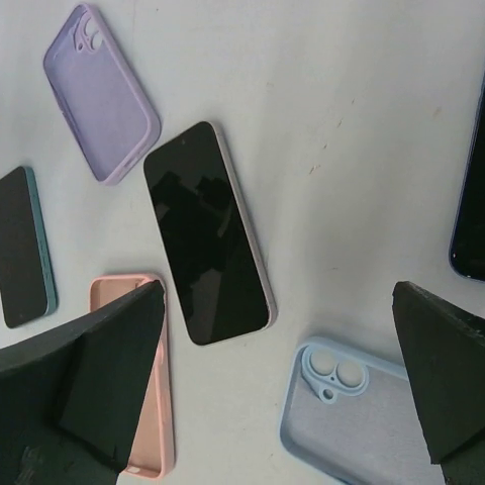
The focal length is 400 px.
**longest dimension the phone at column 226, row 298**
Best guess, 14.6 centimeters.

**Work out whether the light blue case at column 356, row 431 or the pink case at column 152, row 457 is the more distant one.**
The farther one is the pink case.

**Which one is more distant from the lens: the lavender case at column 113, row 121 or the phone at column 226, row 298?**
The lavender case is further away.

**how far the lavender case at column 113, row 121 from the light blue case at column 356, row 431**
I get 29.1 centimeters.

